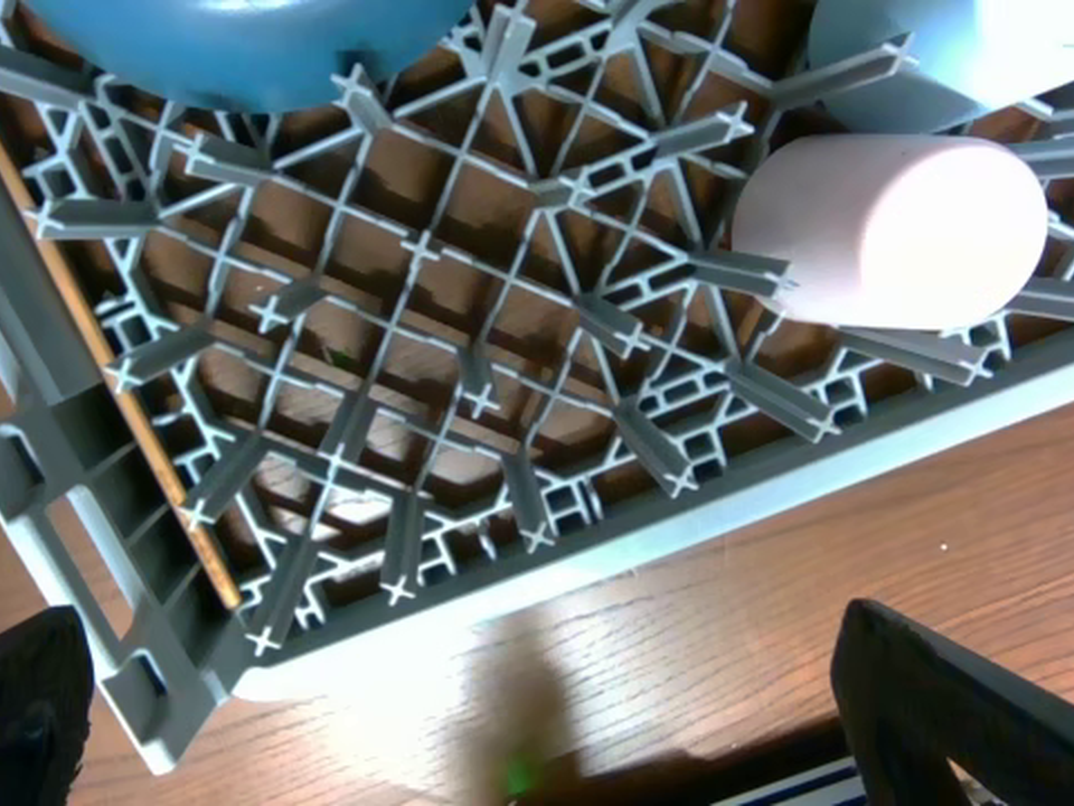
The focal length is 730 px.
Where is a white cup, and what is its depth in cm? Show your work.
Pixel: (902, 216)
Edge pixels: (884, 327), (893, 135)
Size in the image = sqrt((893 - 884)^2 + (327 - 135)^2) = 192 px
Actual size: about 6.1 cm
Depth = focal length * actual size / size in the image = 730 * 6.1 / 192 = 23.2 cm
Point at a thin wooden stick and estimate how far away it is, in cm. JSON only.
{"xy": [206, 547], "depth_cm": 33.3}
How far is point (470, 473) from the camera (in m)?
0.34
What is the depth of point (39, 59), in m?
0.27
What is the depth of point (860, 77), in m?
0.24
